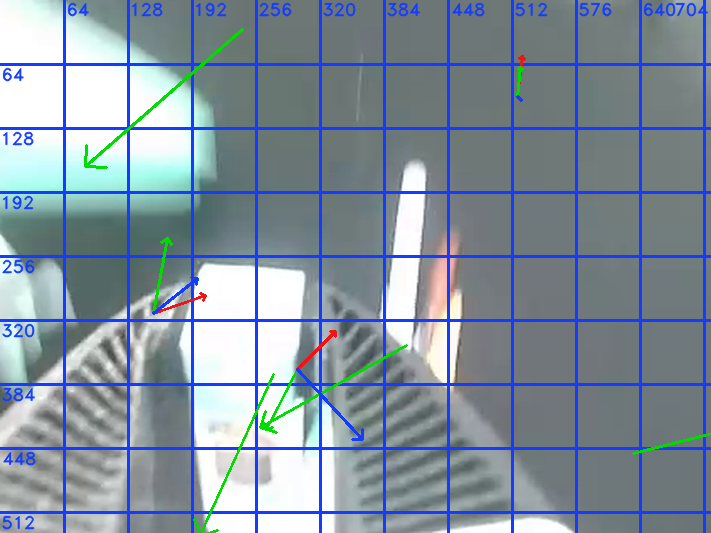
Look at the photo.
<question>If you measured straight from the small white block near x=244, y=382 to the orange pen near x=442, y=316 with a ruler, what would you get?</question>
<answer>about 10.3 inches</answer>
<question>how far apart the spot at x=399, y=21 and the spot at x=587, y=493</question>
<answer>about 10.6 inches</answer>
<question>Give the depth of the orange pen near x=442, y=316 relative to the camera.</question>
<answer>about 14.6 inches</answer>
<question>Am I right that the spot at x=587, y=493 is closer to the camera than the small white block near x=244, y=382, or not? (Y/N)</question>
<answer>N</answer>
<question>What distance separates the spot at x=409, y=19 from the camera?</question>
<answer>about 17.6 inches</answer>
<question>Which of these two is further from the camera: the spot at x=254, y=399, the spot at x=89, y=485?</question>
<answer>the spot at x=254, y=399</answer>
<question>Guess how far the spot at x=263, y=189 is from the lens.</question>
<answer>about 14.4 inches</answer>
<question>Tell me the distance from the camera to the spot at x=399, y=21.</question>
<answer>about 17.5 inches</answer>
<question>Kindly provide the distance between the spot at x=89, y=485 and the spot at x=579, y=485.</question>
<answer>about 12.2 inches</answer>
